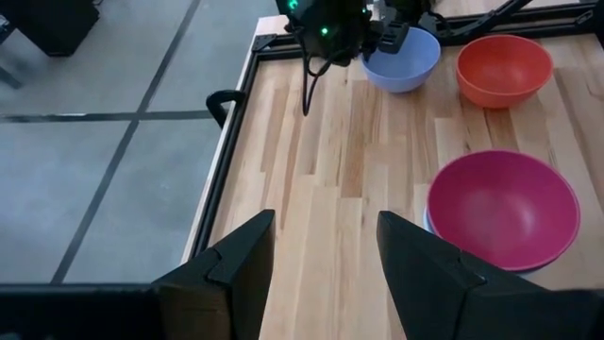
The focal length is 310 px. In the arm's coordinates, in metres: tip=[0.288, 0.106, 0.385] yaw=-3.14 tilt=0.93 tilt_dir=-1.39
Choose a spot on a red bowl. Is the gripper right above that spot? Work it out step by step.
Red bowl: at (504, 204)
Going straight down, the gripper lands at: (375, 329)
Error right in the image ≈ 0.189 m
Error up in the image ≈ 0.139 m
Image right, in the arm's axes = (cos(yaw), sin(yaw)) = (cos(-3.14), sin(-3.14)) = (-1.000, -0.002)
Image up, in the arm's axes = (-sin(yaw), cos(yaw)) = (0.002, -1.000)
Move = error right * image right + error up * image up = 0.189 * (-1.000, -0.002) + 0.139 * (0.002, -1.000) = (-0.189, -0.139) m
New position = tip + move = (0.288, 0.106) + (-0.189, -0.139) = (0.099, -0.033) m
Length of the move = sqrt((-0.189)^2 + (-0.139)^2) = 0.235 m
Lined up (within 0.02 m)? 0.235 >= 0.02, so no
